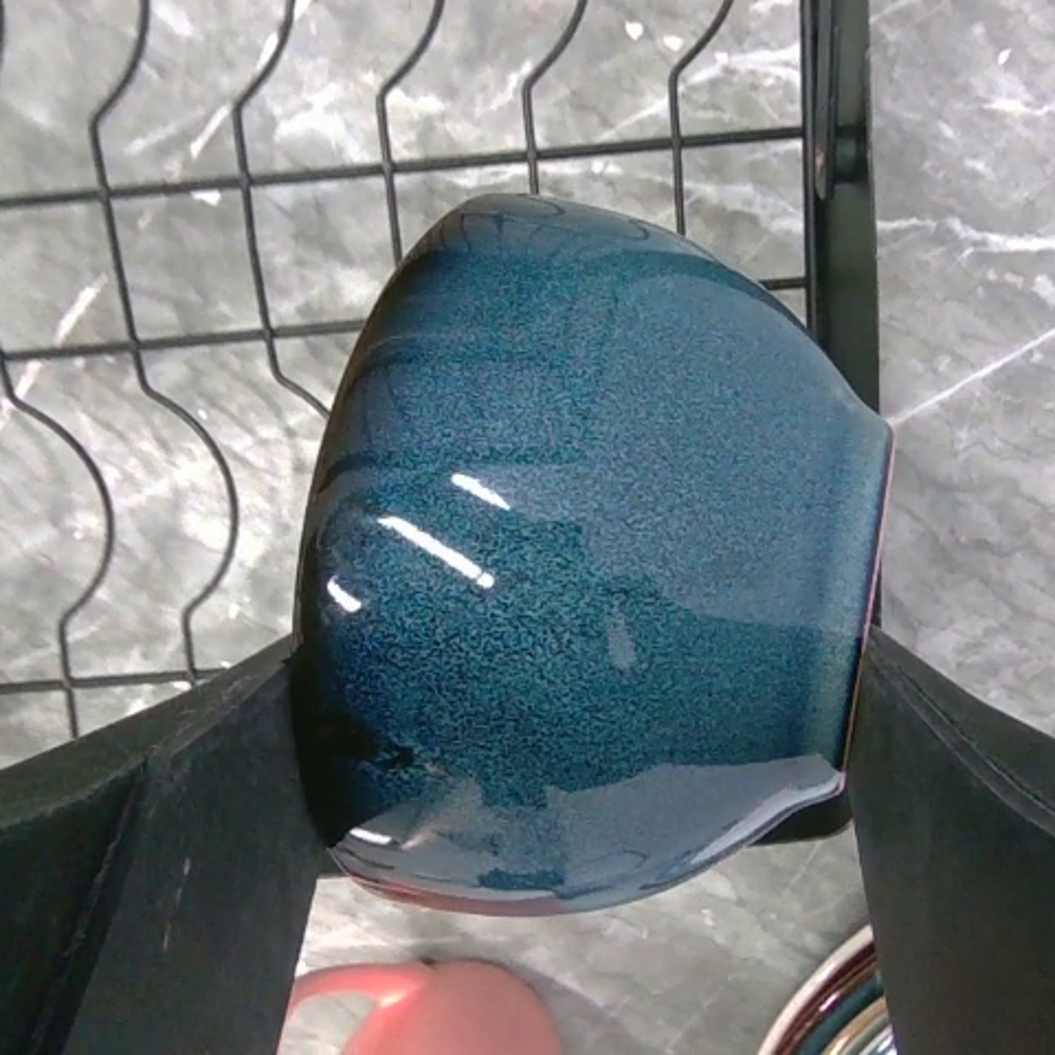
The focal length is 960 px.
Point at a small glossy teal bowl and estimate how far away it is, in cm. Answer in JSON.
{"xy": [596, 495], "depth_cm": 11.6}
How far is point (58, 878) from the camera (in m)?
0.07
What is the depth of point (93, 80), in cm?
24.9
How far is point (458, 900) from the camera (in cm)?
12.8
